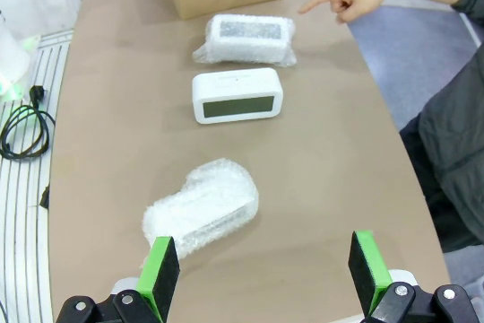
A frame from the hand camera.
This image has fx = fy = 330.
Teleop here, how wide is the bare white clock at pixel (237, 95) so I can set the jaws? Tell me briefly.
Best guess: 8.0 cm.
Sanity check: how long is the bare white clock at pixel (237, 95) really? Tell me briefly.
around 13.5 cm
Longest visible extent of the bubble-wrapped clock at pixel (245, 38)? Tell me briefly.
Around 15.2 cm long.
Which sits closer to the camera, the bubble-wrapped clock at pixel (245, 38) or the bare white clock at pixel (237, 95), in this frame? Tell me briefly.
The bare white clock, I think.
